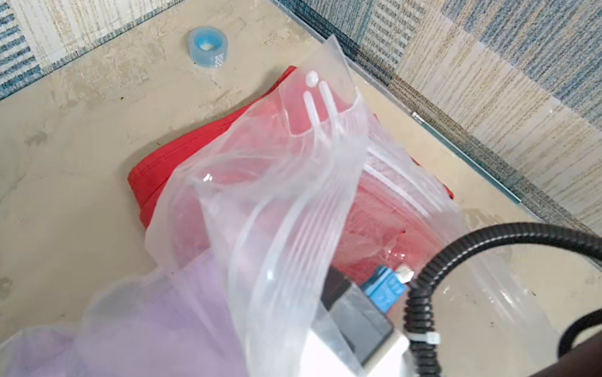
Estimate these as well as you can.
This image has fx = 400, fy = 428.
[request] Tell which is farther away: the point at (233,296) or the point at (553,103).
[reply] The point at (553,103), by depth.
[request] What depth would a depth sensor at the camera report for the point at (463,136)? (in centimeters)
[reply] I'd estimate 57.4 cm.
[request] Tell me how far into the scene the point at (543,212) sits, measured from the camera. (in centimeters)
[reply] 55.3 cm, roughly.
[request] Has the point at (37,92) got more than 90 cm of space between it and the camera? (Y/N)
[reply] N
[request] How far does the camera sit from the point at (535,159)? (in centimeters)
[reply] 51.8 cm from the camera.
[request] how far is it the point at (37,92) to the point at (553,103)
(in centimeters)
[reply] Around 59.8 cm, point to point.
